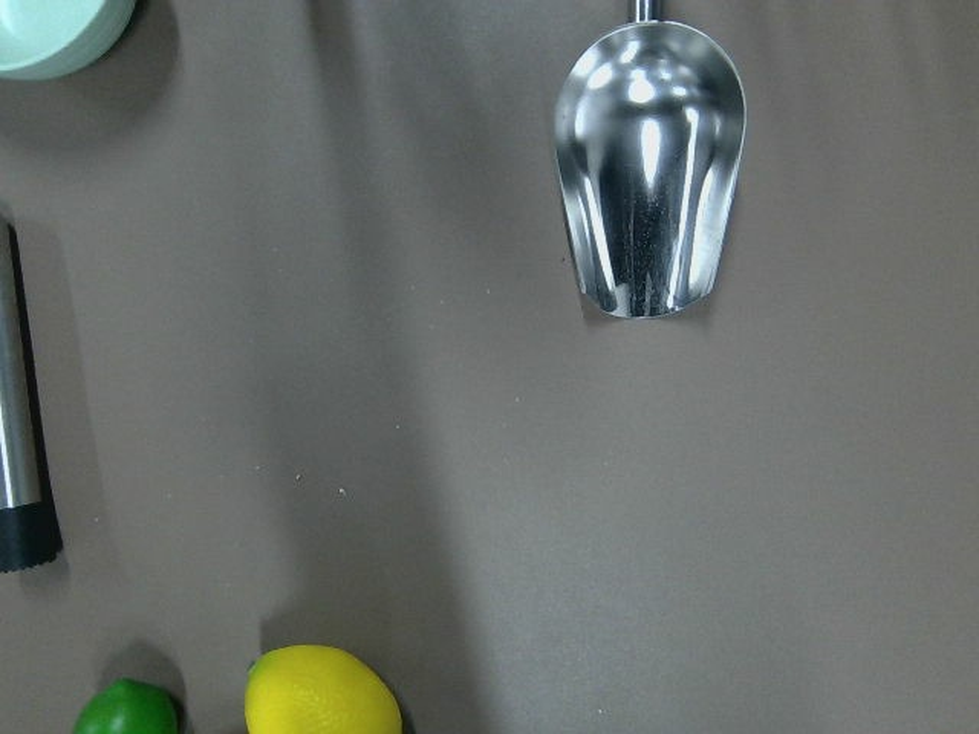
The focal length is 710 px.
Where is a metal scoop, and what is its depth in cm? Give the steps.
Position in the image: (650, 103)
Endpoints: (557, 159), (739, 159)
Size in pixels = 739 - 557 = 182 px
Real size ~ 9.3 cm
Depth = focal length * real size / size in pixels = 710 * 9.3 / 182 = 36.3 cm
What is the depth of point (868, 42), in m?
0.39
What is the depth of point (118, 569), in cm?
41.5
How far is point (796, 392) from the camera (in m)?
0.39
